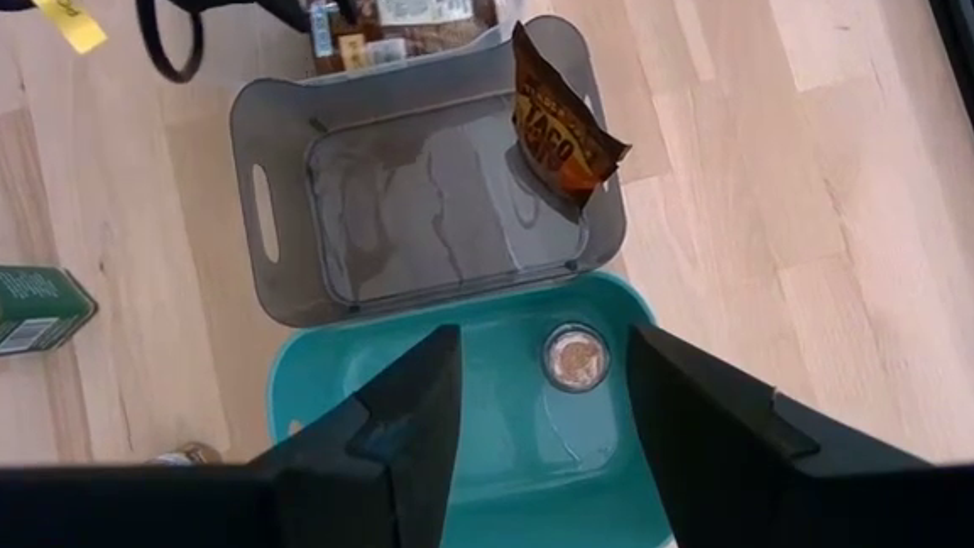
Would nudging the green-lidded spice jar a little to the left in the camera's view make the gap between the green-lidded spice jar and the gripper smaller or larger?
larger
If only the right half of the picture were kept, would the green-lidded spice jar be cropped out?
yes
